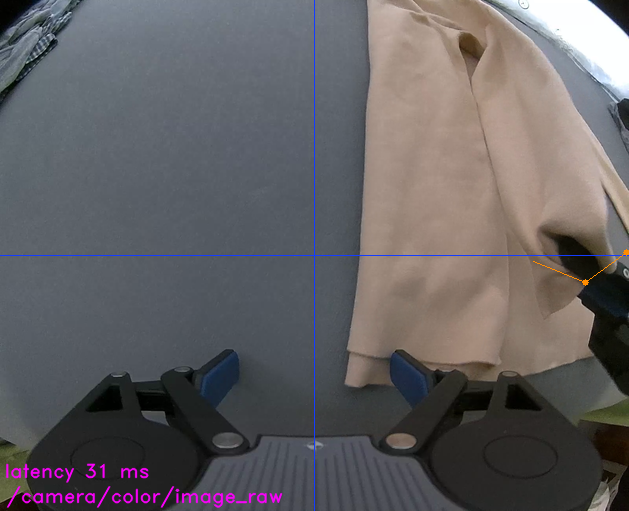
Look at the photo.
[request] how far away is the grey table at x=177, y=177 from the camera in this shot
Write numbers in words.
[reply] Six inches.
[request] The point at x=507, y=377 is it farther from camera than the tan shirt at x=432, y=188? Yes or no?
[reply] No.
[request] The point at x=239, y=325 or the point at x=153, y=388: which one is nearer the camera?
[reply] The point at x=153, y=388.
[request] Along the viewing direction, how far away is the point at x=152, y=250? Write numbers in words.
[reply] Six inches.
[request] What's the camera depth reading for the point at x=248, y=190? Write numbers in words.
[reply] Six inches.
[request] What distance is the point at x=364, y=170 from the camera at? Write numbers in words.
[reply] Seven inches.
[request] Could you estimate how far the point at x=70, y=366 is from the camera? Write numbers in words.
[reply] Five inches.
